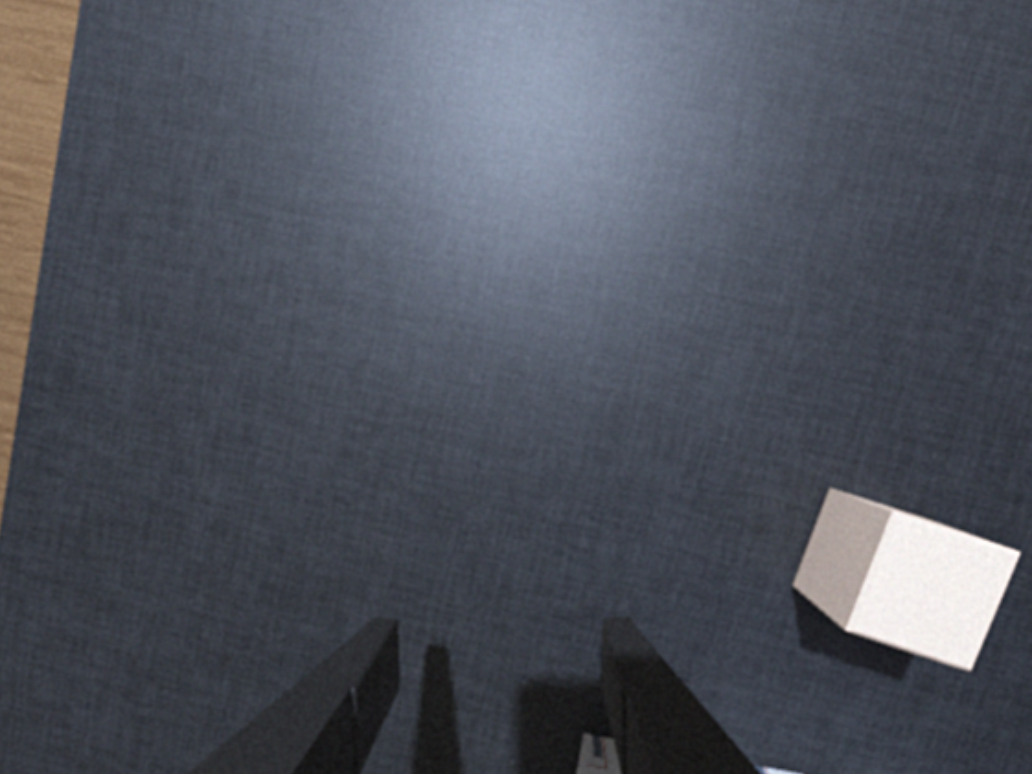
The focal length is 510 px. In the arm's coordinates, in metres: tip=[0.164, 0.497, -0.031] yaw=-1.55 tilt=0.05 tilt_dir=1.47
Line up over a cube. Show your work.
Cube: pixel (904, 578)
Going straight down, the gripper lands at: (516, 586)
Gap right in the picture ≈ 0.101 m
Gap up in the picture ≈ 0.017 m
Picture right, in the arm's axes = (cos(yaw), sin(yaw)) = (cos(-1.55), sin(-1.55)) = (0.021, -1.000)
Picture up, in the arm's axes = (-sin(yaw), cos(yaw)) = (1.000, 0.021)
Move = gap right * picture right + gap up * picture up = 0.101 * (0.021, -1.000) + 0.017 * (1.000, 0.021) = (0.019, -0.101) m
Goal = tip + move = (0.164, 0.497) + (0.019, -0.101) = (0.183, 0.396) m
Length of the move = sqrt(0.019^2 + (-0.101)^2) = 0.103 m
Lined up before moving (within 0.02 m)? 0.103 >= 0.02, so no
